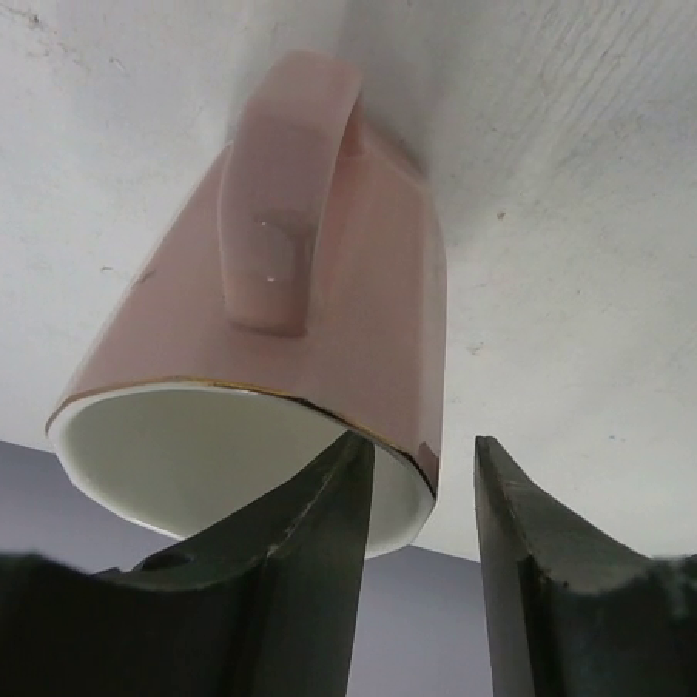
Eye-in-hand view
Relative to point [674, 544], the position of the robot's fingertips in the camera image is higher.
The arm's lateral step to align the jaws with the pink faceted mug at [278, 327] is 2.3 cm to the left.
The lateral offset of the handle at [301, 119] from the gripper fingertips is 1.6 cm to the left.
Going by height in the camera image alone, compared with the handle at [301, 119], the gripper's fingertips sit lower.
